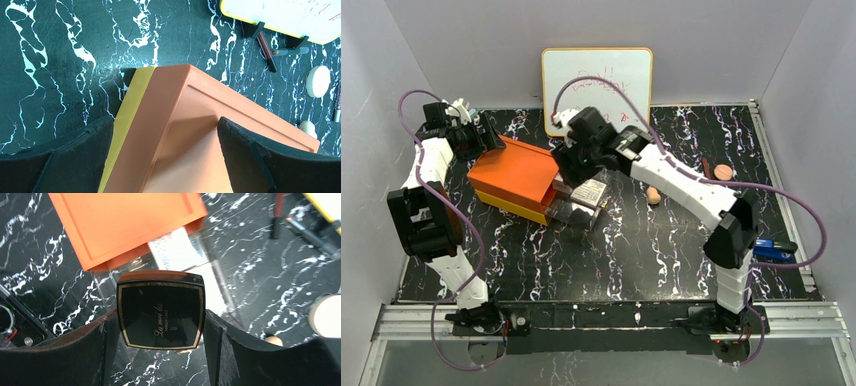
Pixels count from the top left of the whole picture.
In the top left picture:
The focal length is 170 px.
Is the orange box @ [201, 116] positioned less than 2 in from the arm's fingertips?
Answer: yes
